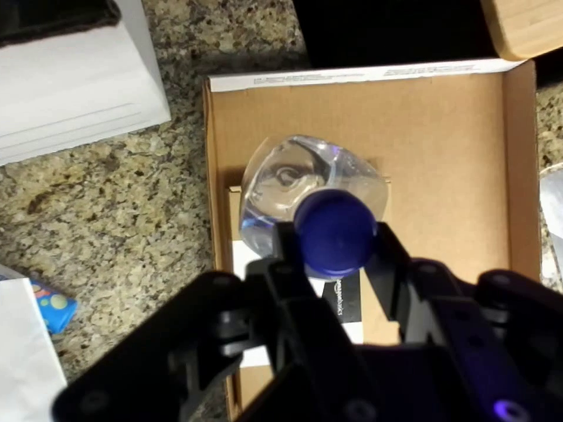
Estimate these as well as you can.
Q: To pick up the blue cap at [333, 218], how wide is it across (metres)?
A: About 0.029 m across.
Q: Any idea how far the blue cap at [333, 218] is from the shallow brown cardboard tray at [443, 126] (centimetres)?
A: Roughly 35.8 cm.
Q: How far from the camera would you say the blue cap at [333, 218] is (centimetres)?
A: 15.2 cm, roughly.
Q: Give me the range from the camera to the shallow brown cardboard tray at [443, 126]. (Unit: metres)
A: Maybe 0.454 m.
